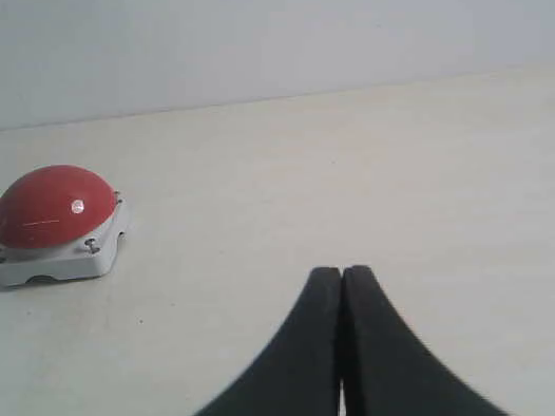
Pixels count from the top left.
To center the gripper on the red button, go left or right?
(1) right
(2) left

2

